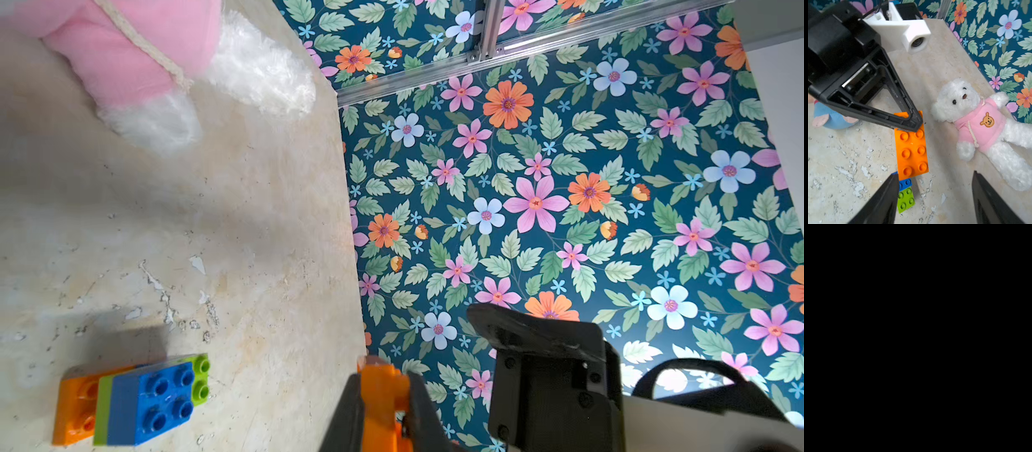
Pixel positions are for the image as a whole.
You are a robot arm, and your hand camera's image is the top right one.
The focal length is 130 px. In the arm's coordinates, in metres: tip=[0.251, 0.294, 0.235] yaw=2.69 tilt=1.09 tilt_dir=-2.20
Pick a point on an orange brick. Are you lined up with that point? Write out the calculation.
Orange brick: pixel (912, 153)
Where the gripper would land, going straight down: (897, 192)
Offset right in the image ≈ -0.012 m, ignoring height (the point only appears right of the landing spot because of the viewpoint)
Offset up in the image ≈ 0.025 m
Image right, in the arm's axes = (cos(yaw), sin(yaw)) = (cos(2.69), sin(2.69)) = (-0.900, 0.436)
Image up, in the arm's axes = (-sin(yaw), cos(yaw)) = (-0.436, -0.900)
Move = offset right × image right + offset up × image up = -0.012 × (-0.900, 0.436) + 0.025 × (-0.436, -0.900) = (0.000, -0.028) m
New position = tip + move = (0.251, 0.294) + (0.000, -0.028) = (0.251, 0.266) m
Length of the move = √(0.000² + (-0.028)²) = 0.028 m
Lined up (within 0.02 m)? 0.028 ≥ 0.02, so no
